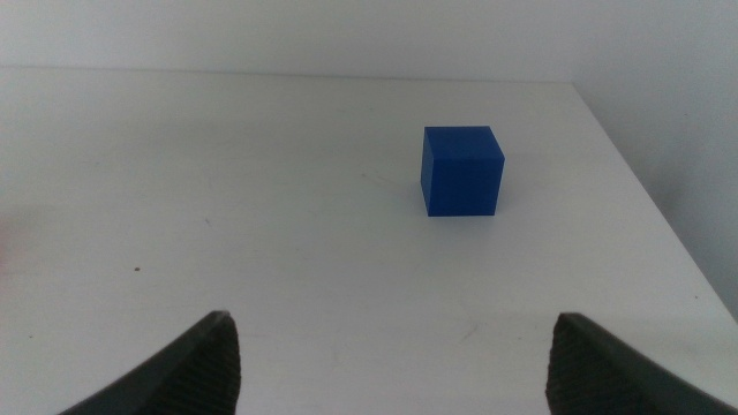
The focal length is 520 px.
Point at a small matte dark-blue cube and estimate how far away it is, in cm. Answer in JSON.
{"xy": [462, 153], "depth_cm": 37.4}
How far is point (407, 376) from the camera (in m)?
0.280
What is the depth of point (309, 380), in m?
0.276
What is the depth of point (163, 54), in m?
0.625
